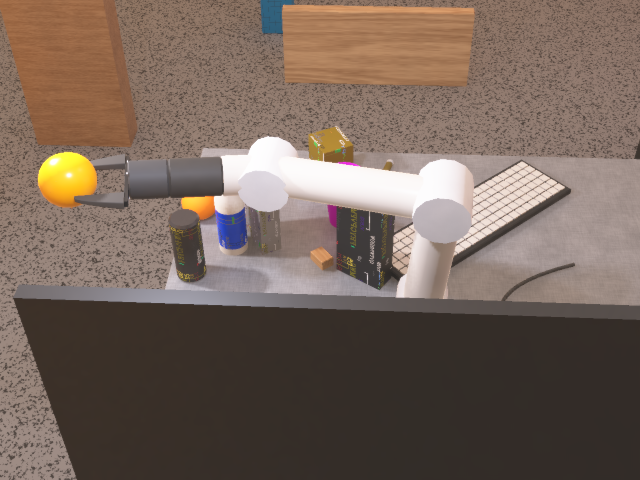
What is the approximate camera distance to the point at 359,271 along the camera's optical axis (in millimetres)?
1548

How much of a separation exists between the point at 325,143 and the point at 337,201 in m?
0.504

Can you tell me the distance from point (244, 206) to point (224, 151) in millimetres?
325

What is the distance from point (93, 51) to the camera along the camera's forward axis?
2970 mm

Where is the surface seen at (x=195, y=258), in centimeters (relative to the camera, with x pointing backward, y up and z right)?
(-152.7, -3.2, -21.8)

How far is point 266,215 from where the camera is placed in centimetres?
155.9

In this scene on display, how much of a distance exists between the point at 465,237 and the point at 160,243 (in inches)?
57.04

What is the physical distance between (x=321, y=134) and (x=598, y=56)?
7.652 ft

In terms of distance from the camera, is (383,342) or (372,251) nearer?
(383,342)

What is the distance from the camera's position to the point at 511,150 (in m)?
3.194

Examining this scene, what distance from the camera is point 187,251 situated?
4.954 ft

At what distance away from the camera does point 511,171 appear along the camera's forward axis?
5.805ft

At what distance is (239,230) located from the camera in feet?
5.190

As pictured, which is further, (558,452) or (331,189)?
(331,189)

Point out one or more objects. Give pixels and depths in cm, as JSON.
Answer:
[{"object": "box", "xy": [365, 245], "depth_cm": 149.7}, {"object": "block", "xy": [322, 258], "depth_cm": 157.7}]

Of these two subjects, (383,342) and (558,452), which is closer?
(383,342)

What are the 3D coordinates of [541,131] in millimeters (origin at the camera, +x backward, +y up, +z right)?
(-3282, 409, 834)

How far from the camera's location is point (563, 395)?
0.960 m
